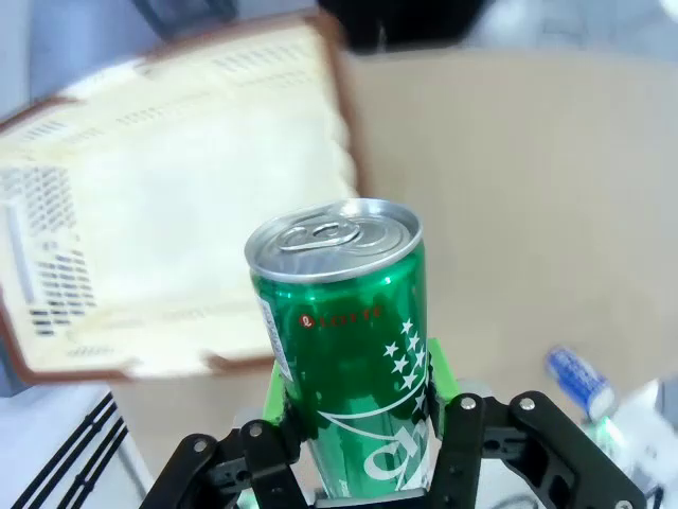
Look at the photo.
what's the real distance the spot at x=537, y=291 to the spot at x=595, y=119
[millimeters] 270 mm.
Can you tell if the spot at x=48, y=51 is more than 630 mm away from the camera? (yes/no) Yes.
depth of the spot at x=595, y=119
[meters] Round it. 0.45 m.
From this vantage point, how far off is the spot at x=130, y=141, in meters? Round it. 0.43 m.
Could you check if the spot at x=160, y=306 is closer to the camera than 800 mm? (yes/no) Yes.
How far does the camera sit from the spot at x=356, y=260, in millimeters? 104 mm.
